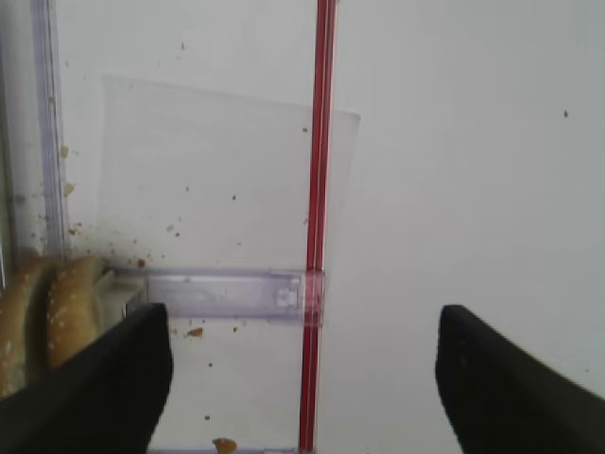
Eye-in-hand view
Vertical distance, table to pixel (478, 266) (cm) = 0
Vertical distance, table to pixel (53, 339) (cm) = 8
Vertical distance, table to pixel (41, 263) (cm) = 5
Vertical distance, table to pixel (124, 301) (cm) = 3
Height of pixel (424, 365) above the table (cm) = 0
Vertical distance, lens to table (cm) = 29
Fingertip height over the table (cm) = 18
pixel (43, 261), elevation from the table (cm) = 5
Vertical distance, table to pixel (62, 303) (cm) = 7
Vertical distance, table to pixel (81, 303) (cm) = 7
